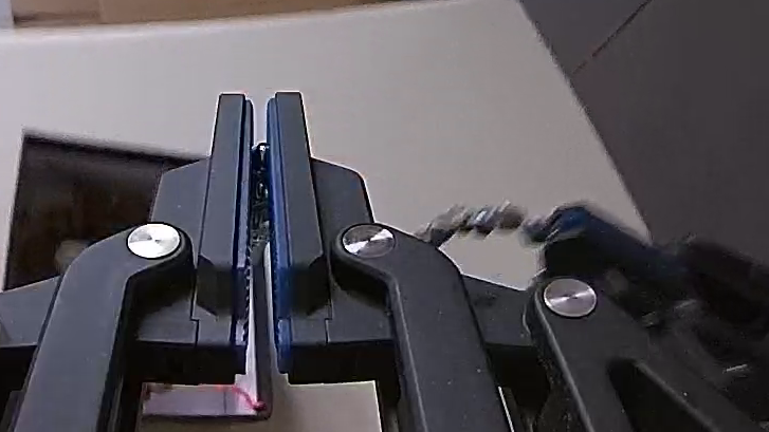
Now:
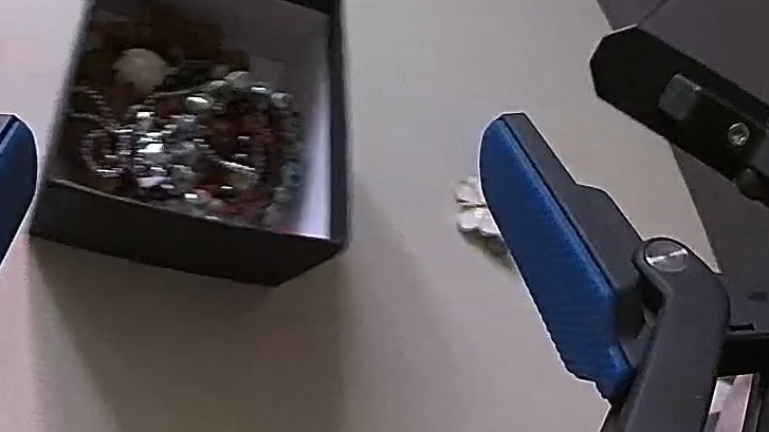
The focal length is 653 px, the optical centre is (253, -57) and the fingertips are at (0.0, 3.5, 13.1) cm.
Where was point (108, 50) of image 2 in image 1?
[46, 239]
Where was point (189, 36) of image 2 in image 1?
[117, 217]
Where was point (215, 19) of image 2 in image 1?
[139, 195]
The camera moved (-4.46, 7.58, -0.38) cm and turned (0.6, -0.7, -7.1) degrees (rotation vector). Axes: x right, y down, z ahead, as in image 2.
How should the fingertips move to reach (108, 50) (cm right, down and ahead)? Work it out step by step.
Match in image 1: (46, 239)
Lens distortion: too large to triangulate
Estimated depth ~ 25.4 cm
Right of the camera ~ -5.8 cm
Down from the camera ~ 4.3 cm
Offset = (right, down, depth) - fingertips = (-5.8, 4.3, 25.4) - (0.0, 3.5, 13.1) = (-5.8, 0.8, 12.3) cm
Is that point where the fingertips would close? no
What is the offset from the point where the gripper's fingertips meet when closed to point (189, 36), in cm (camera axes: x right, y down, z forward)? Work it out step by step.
Match in image 1: (117, 217)
Lens distortion: too large to triangulate
Estimated depth ~ 27.1 cm
Right of the camera = (x - centre x) * depth / focal length = (189 - 253) * 27.1 / 653 = -2.7 cm
Down from the camera = (y - centre y) * depth / focal length = (36 - (-57)) * 27.1 / 653 = 3.9 cm
Offset = (right, down, depth) - fingertips = (-2.7, 3.9, 27.1) - (0.0, 3.5, 13.1) = (-2.7, 0.4, 14.0) cm
Is that point where the fingertips would close? no
